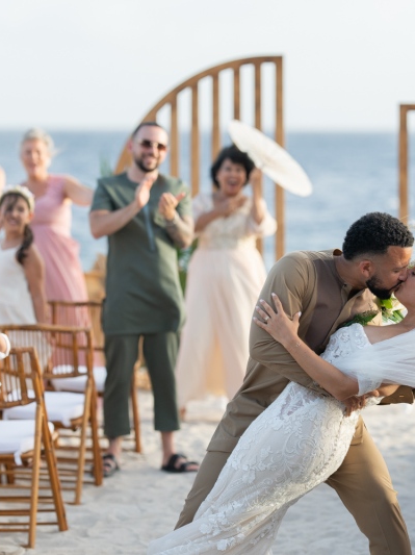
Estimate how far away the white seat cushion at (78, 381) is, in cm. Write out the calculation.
Edges: (51, 380), (105, 380)
Actual size ≈ 31.8 cm
Size in the image = 105 - 51 = 54 px
Focal length ≈ 1070 px
Depth = focal length · actual size / size in the image = 1070 · 31.8 / 54 = 630.1 cm
